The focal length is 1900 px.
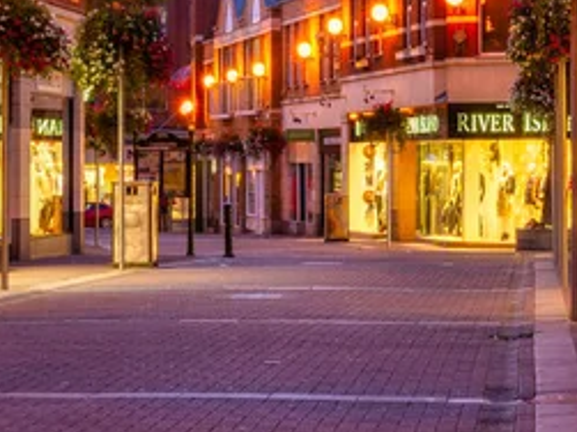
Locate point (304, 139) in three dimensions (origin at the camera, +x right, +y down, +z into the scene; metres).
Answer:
(0.53, -2.55, 62.64)

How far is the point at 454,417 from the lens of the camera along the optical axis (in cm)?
1188

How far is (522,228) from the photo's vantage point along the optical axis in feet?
144

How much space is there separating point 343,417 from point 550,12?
31.6ft

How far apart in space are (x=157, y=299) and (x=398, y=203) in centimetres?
2964

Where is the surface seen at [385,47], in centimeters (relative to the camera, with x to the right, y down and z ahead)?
(272, -477, 5334)

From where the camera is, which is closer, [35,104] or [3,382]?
[3,382]

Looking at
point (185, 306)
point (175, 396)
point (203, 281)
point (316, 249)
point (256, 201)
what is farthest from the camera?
point (256, 201)

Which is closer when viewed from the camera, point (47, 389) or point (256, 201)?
point (47, 389)

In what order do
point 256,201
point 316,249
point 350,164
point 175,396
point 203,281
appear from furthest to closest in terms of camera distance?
point 256,201, point 350,164, point 316,249, point 203,281, point 175,396

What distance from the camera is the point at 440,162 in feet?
163

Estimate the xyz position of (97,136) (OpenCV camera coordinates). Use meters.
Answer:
(-5.52, -2.30, 54.88)

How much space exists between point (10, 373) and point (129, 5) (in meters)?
19.8

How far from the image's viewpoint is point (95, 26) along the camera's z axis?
31430 mm

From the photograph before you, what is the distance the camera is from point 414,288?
2516 cm

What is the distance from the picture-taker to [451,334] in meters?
17.8

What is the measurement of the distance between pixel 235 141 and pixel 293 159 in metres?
3.47

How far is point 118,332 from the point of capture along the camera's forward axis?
1774 centimetres

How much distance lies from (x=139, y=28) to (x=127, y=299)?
9692mm

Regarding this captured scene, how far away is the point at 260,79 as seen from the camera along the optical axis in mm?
69893

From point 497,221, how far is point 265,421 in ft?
119

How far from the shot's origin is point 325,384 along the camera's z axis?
13.4 metres
